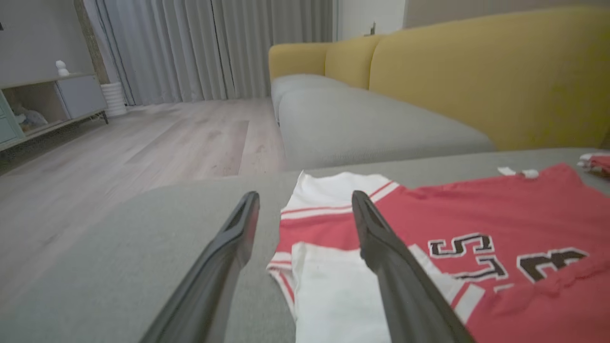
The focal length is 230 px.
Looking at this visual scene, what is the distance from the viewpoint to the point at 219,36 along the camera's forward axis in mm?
3015

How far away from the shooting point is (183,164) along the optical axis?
136.2 cm

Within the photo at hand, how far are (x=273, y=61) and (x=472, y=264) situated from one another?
9.205 feet

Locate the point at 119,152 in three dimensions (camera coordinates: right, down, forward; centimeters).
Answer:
(-128.7, -20.5, 158.4)

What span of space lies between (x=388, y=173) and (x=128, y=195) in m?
1.187

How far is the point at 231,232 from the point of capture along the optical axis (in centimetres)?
8.1

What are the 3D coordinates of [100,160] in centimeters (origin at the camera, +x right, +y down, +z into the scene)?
(-131.3, -13.4, 145.5)

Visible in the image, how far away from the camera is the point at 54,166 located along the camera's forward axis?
1.394 meters

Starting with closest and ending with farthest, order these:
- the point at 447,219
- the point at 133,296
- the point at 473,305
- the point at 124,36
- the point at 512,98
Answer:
the point at 473,305 < the point at 133,296 < the point at 447,219 < the point at 512,98 < the point at 124,36

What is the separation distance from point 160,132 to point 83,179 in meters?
0.861

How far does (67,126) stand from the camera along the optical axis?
2259mm

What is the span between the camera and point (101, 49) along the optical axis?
271.6cm

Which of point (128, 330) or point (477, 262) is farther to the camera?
point (477, 262)

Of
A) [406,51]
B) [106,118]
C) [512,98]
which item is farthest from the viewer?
[106,118]

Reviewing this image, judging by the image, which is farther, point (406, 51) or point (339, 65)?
point (339, 65)

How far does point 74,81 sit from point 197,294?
2774mm

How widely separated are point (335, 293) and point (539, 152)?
55.1 centimetres

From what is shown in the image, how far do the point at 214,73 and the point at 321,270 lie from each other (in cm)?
362.4

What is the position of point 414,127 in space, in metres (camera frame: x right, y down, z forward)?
(0.318, -0.156, 0.666)

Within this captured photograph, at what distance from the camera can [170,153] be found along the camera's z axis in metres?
1.523

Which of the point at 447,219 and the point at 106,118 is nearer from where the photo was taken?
the point at 447,219

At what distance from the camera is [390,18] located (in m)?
1.737

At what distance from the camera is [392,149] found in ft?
1.933
